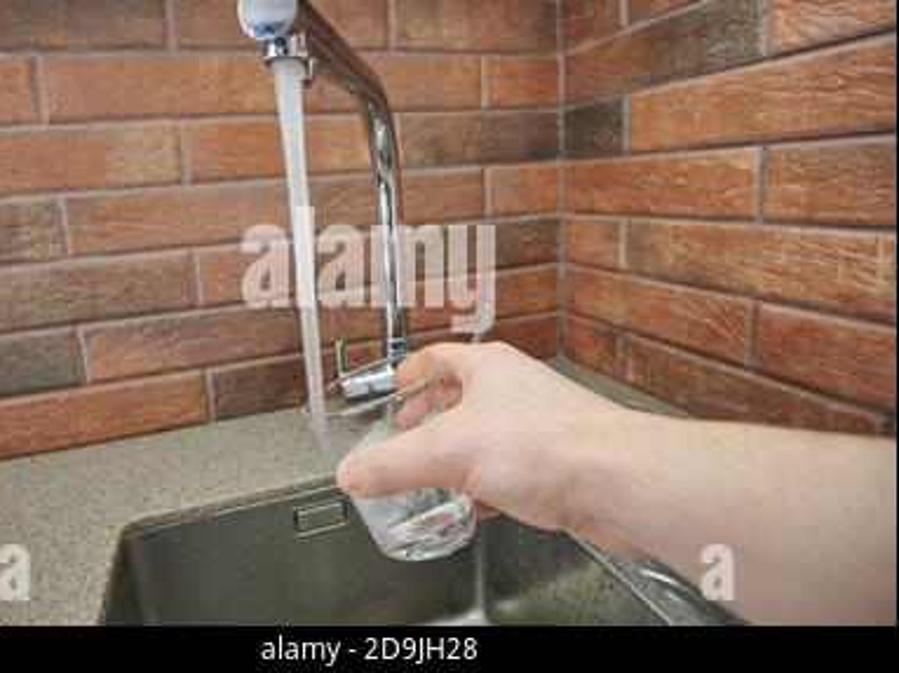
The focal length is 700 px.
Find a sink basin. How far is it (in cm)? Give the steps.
Pixel: (369, 582)
Edges: (116, 563), (726, 615)
Size in the image = sqrt((726 - 116)^2 + (615 - 563)^2) = 612 px
Actual size ≈ 40.2 cm
Depth = focal length * actual size / size in the image = 700 * 40.2 / 612 = 46.0 cm
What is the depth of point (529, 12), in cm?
57.4
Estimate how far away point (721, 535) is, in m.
0.28
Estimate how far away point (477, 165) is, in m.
0.58
